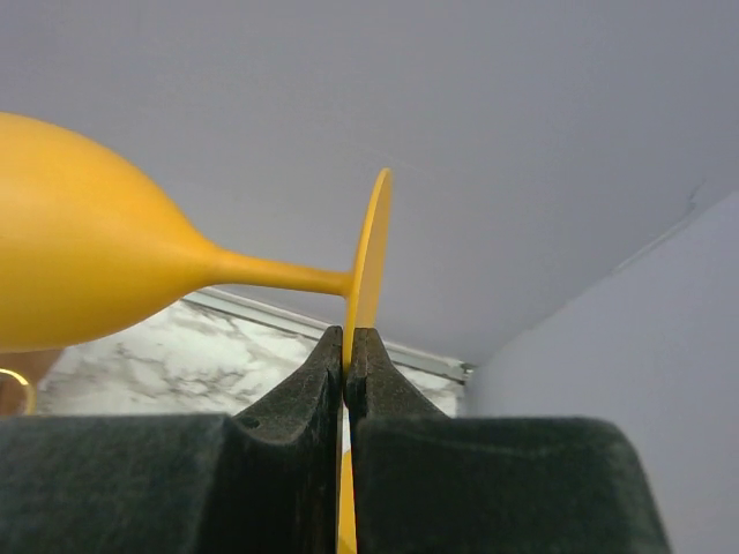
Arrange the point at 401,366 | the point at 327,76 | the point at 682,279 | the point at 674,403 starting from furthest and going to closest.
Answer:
the point at 401,366
the point at 682,279
the point at 674,403
the point at 327,76

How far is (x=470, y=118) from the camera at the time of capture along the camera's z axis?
0.397 metres

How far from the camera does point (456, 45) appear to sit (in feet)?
1.148

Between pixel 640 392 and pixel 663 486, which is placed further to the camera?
pixel 640 392

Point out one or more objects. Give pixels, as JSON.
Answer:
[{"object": "wine glass", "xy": [81, 266]}]

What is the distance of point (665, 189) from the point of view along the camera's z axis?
0.434 meters

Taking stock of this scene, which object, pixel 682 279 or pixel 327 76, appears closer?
pixel 327 76

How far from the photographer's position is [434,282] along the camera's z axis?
58.2 cm

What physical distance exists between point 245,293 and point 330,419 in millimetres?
578

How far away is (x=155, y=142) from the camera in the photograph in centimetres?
44.8

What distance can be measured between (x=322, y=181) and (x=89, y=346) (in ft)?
1.078

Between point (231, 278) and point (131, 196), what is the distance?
1.47 inches

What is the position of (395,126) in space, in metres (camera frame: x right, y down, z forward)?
(0.021, -0.138, 0.411)

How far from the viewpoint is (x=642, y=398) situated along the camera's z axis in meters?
0.449

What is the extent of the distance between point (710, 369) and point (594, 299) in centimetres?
16.7

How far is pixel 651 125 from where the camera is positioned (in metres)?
0.384

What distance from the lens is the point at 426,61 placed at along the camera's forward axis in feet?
1.190

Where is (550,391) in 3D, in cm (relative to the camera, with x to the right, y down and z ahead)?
(22.6, 14.3, 57.2)
